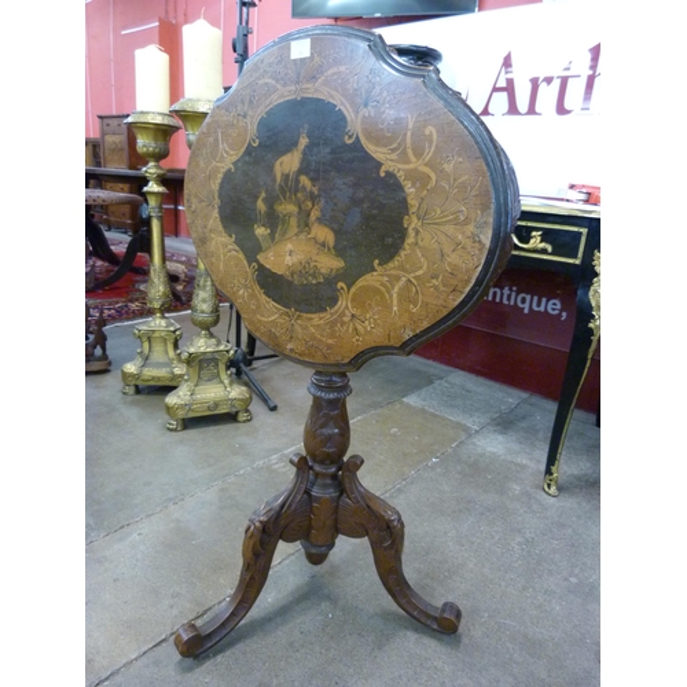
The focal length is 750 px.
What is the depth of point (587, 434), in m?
1.955
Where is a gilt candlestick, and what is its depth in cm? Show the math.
Pixel: (204, 345)
Edges: (190, 98), (209, 414)
Apparent size = √((209 - 190)² + (414 - 98)²) = 317 px
Actual size ≈ 78.2 cm
Depth = focal length × actual size / apparent size = 750 × 78.2 / 317 = 185.0 cm
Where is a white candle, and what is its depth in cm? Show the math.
Pixel: (202, 61)
Edges: (199, 19), (205, 99)
Apparent size = √((205 - 199)² + (99 - 19)²) = 80 px
Actual size ≈ 17.5 cm
Depth = focal length × actual size / apparent size = 750 × 17.5 / 80 = 164.1 cm
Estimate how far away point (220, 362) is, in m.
1.901
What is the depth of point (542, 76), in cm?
198.8
